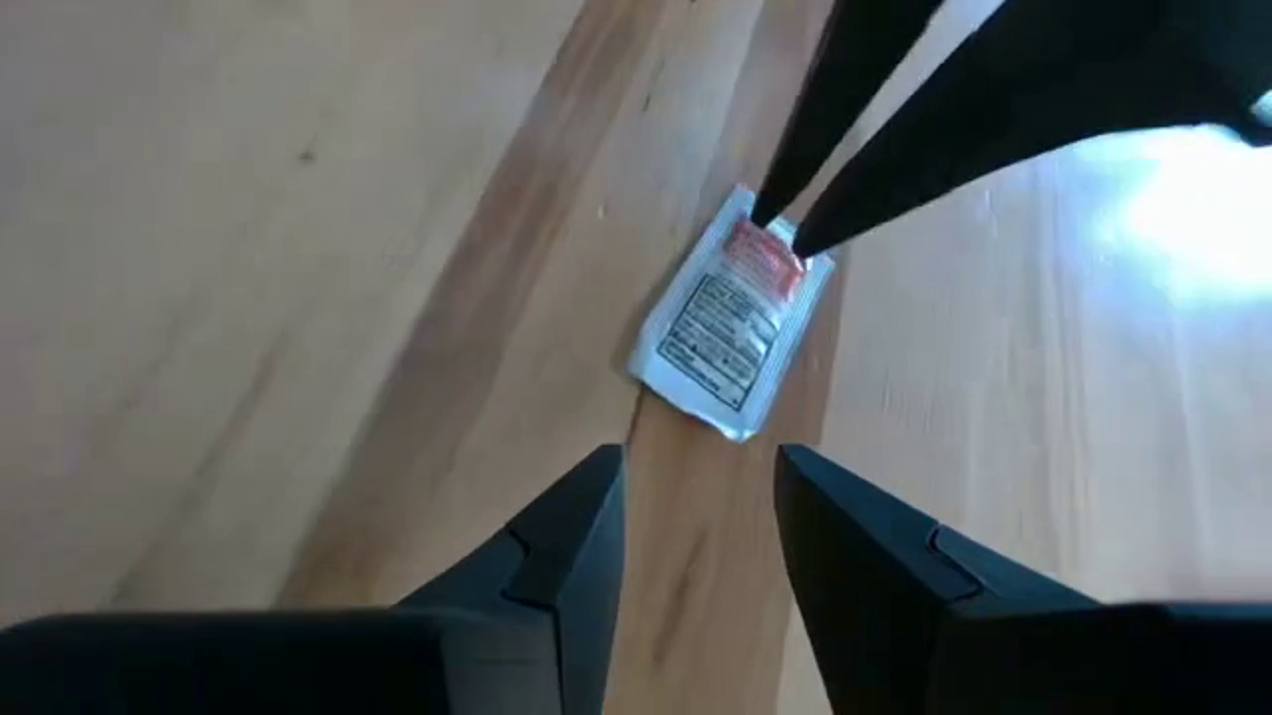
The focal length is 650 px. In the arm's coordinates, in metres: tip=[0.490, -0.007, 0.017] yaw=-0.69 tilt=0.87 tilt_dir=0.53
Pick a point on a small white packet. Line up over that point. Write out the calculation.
Small white packet: pixel (722, 334)
Spot straight below the gripper: (656, 497)
Offset right in the image ≈ 0.014 m
Offset up in the image ≈ 0.038 m
Image right, in the arm's axes = (cos(yaw), sin(yaw)) = (cos(-0.69), sin(-0.69)) = (0.771, -0.637)
Image up, in the arm's axes = (-sin(yaw), cos(yaw)) = (0.637, 0.771)
Move = offset right * image right + offset up * image up = 0.014 * (0.771, -0.637) + 0.038 * (0.637, 0.771) = (0.035, 0.020) m
Goal = tip + move = (0.490, -0.007) + (0.035, 0.020) = (0.525, 0.013) m
Length of the move = sqrt(0.035^2 + 0.020^2) = 0.040 m
Lined up already (within 0.02 m)? 0.040 >= 0.02, so no
